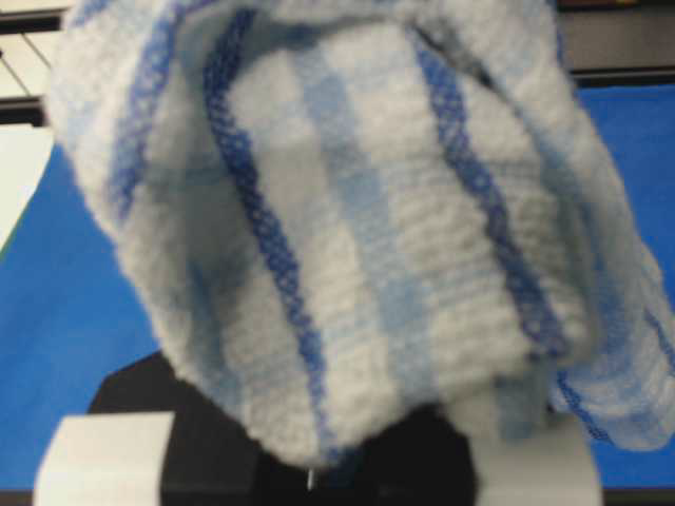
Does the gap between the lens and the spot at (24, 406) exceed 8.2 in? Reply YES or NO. YES
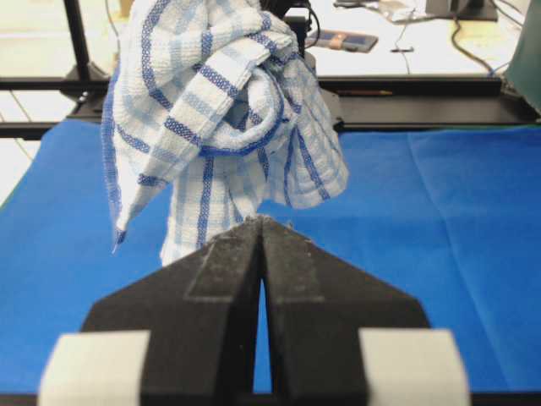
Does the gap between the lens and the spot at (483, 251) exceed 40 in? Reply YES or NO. NO
